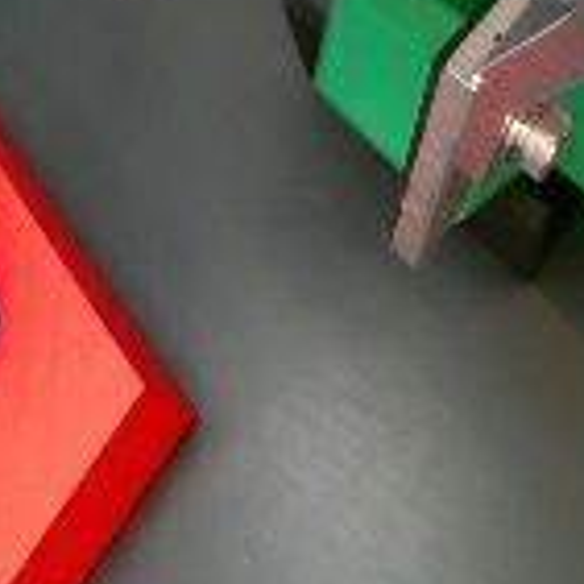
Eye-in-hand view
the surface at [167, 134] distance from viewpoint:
31.7 centimeters.
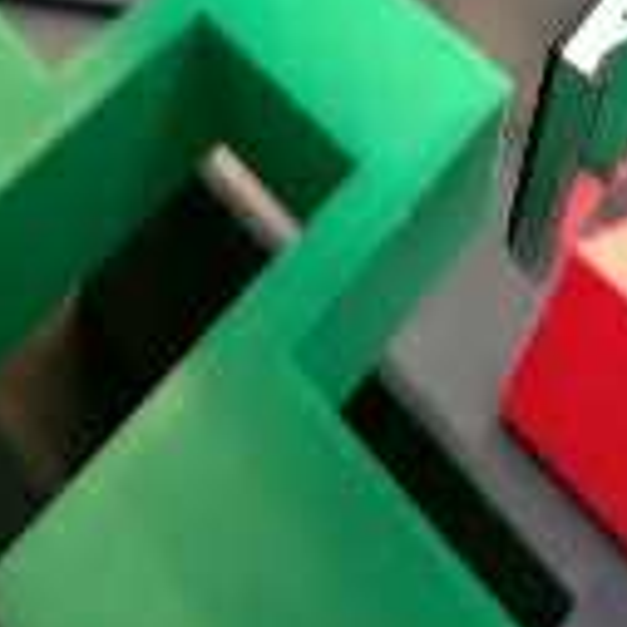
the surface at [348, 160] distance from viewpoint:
13.1 centimeters.
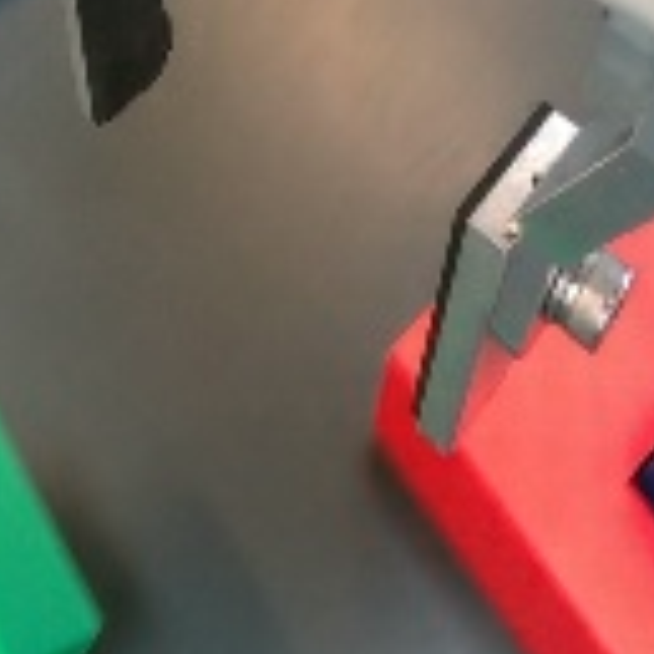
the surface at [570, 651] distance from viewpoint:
22.9 centimeters.
